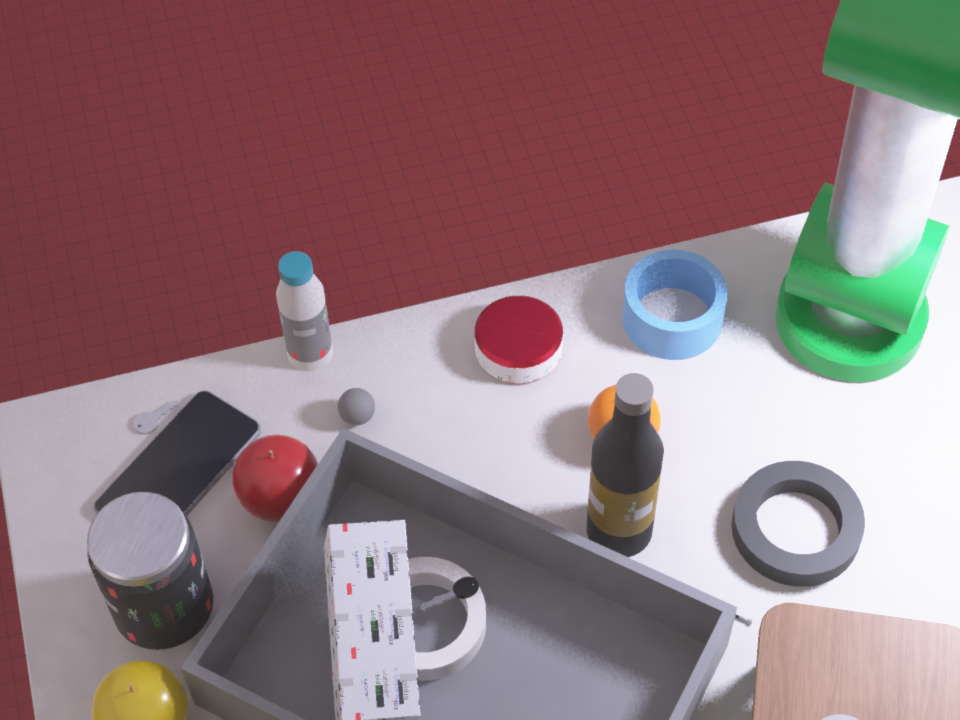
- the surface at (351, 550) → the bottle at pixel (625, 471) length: 0.23 m
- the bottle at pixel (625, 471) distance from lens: 1.41 m
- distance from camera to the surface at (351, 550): 1.38 m
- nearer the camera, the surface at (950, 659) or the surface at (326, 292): the surface at (950, 659)
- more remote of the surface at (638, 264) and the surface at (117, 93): the surface at (117, 93)
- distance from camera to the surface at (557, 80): 2.93 m
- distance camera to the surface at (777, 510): 1.56 m
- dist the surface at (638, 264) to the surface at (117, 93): 1.53 m
